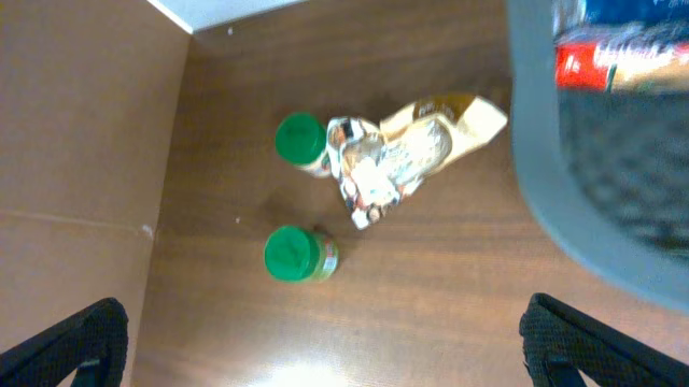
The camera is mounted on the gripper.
How wide is the green-lidded jar at (299, 253), so I know how far to open the claw? A rough figure will do.
About 6cm

how big is the green-lidded jar at (299, 253) lengthwise
A rough figure will do.
About 10cm

From where this photo was taken, how far away is the green-lidded jar at (299, 253)? A rough figure will do.
About 41cm

